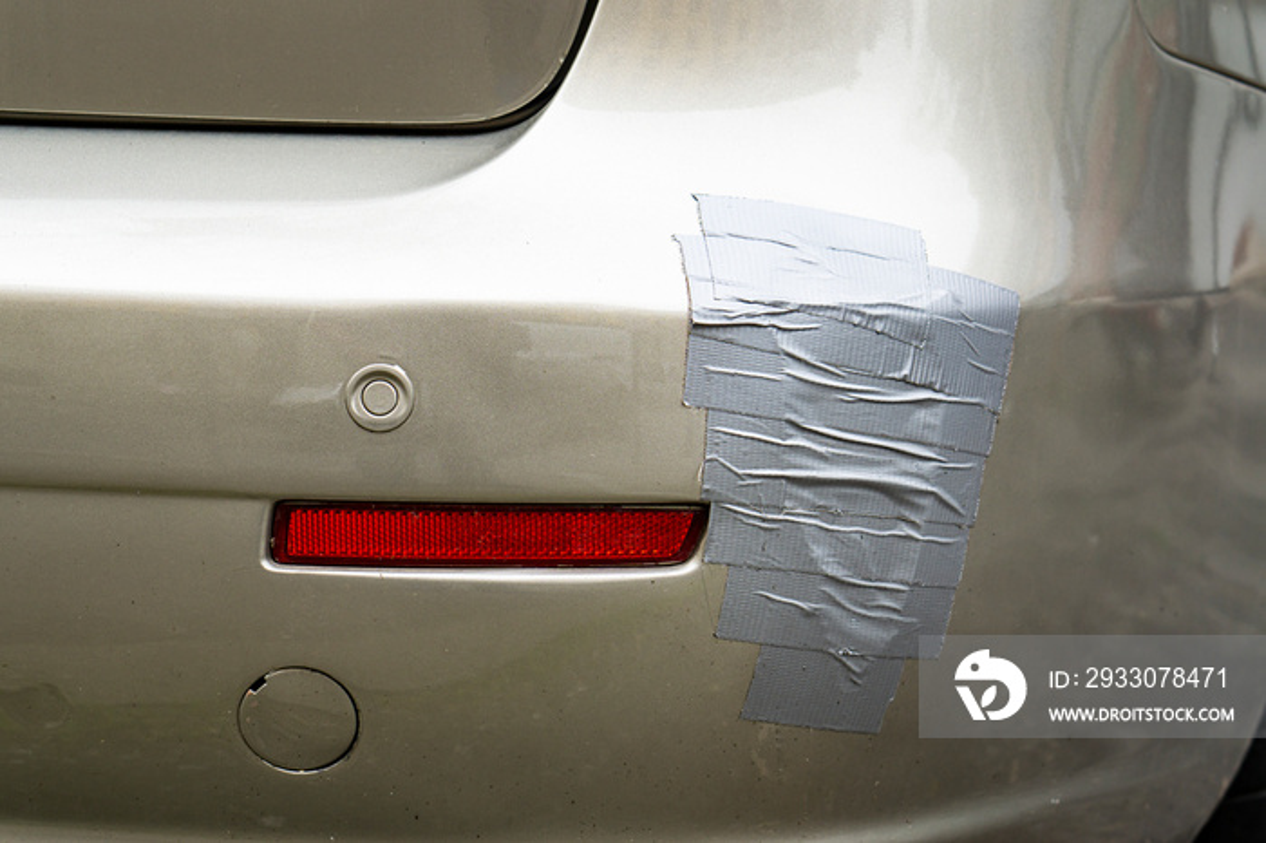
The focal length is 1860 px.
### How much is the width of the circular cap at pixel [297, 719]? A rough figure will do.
0.05m

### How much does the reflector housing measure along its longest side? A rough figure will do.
0.19m

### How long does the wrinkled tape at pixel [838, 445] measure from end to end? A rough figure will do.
0.23m

